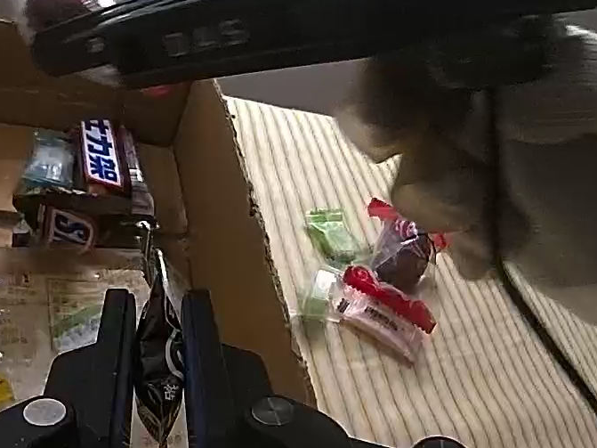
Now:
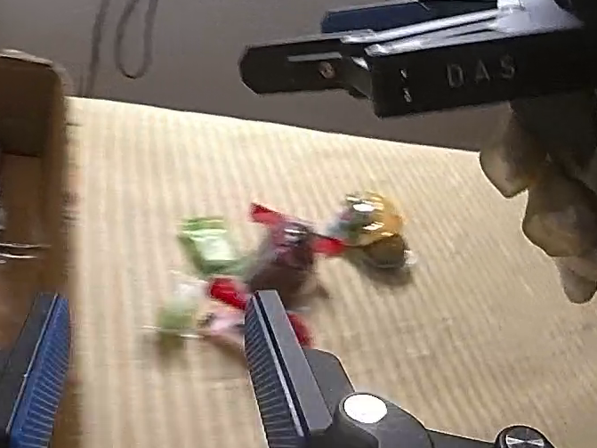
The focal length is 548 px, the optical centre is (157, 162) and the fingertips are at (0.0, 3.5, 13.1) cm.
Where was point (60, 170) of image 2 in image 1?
[221, 160]
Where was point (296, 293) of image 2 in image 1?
[417, 281]
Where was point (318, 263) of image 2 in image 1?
[432, 255]
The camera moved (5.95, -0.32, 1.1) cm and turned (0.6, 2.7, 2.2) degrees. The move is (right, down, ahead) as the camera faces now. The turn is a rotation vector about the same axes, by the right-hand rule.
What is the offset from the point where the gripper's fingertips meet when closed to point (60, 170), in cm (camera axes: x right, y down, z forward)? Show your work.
In image 1: (221, 160)
Lens distortion: small
Corrected for the turn = (221, 160) rotated by (-0.6, -2.7, -2.2) degrees = (195, 164)
Shift in x = 195 - 60 = 135 px
Pixels from centre = 195 - 157 = 38 px
Depth = (focal length * move right - pixels from centre * move ahead) / shift = (548 * 5.95 - 38 * 1.1) / 135 = (3260.6 - 41.8) / 135 = 3218.8 / 135 = 23.8 cm
Right of the camera = (x - centre x) * depth / focal length = (60 - 157) * 23.8 / 548 = -4.2 cm
Down from the camera = (y - centre y) * depth / focal length = (170 - 162) * 23.8 / 548 = 0.3 cm
Offset = (right, down, depth) - fingertips = (-4.2, 0.3, 23.8) - (0.0, 3.5, 13.1) = (-4.2, -3.2, 10.7) cm
Between the fingers? no
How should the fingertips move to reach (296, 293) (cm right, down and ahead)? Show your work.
In image 1: (417, 281)
Lens distortion: too large to triangulate
Depth ~ 25.7 cm
Right of the camera ~ 6.8 cm
Down from the camera ~ 6.4 cm
Offset = (right, down, depth) - fingertips = (6.8, 6.4, 25.7) - (0.0, 3.5, 13.1) = (6.8, 2.9, 12.6) cm
Between the fingers? no
